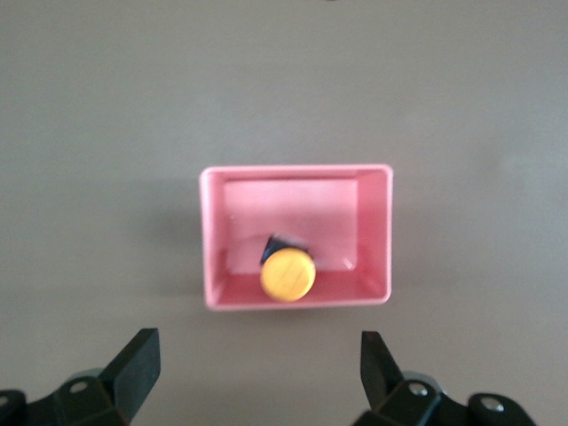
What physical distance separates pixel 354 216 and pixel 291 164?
0.260ft

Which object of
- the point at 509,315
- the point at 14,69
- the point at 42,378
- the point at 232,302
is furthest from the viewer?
the point at 509,315

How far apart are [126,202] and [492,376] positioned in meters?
0.41

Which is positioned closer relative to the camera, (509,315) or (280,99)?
(280,99)

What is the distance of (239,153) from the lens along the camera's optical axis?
1.057 feet

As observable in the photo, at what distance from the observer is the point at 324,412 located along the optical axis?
0.35 meters

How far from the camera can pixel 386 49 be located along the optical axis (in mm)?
322

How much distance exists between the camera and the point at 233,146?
32.1cm

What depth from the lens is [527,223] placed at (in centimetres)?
34.6

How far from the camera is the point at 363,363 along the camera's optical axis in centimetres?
14.1

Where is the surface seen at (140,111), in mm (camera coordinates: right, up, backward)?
(-134, 95, -313)

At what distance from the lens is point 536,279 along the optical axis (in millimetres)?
352

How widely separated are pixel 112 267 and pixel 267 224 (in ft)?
0.50

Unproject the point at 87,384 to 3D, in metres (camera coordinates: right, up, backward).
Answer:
(-0.063, -0.054, -0.107)

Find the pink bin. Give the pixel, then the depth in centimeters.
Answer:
(297, 173), 28.4 centimeters

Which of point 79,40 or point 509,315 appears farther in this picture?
point 509,315

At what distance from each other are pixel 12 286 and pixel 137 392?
0.28m

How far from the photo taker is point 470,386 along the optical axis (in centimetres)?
35.8
